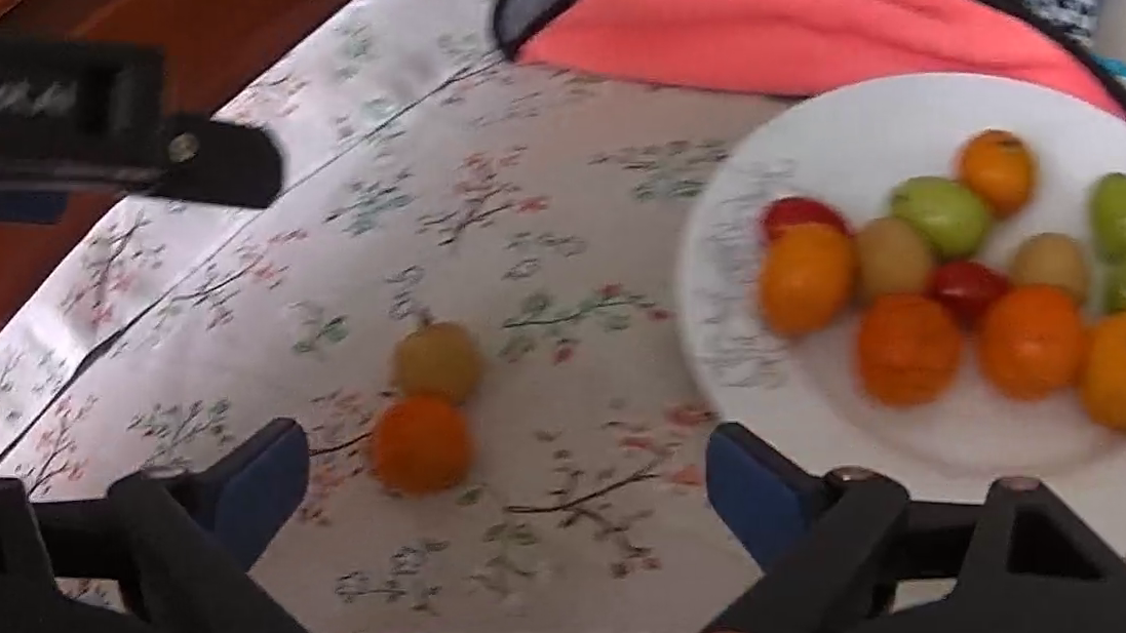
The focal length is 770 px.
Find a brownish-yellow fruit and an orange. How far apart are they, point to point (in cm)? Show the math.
Brownish-yellow fruit: at (435, 359), depth ≈ 23.8 cm
Orange: at (423, 443), depth ≈ 21.7 cm
Difference across the image ≈ 2.2 cm
Depth difference = 23.8 − 21.7 = 2.1 cm
Distance = √(difference across the image² + depth difference²) = √(2.2² + 2.1²) = 3.0 cm
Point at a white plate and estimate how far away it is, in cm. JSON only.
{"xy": [731, 323], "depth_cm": 22.4}
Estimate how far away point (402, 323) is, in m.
0.279
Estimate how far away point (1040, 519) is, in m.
0.071
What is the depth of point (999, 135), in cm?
21.7
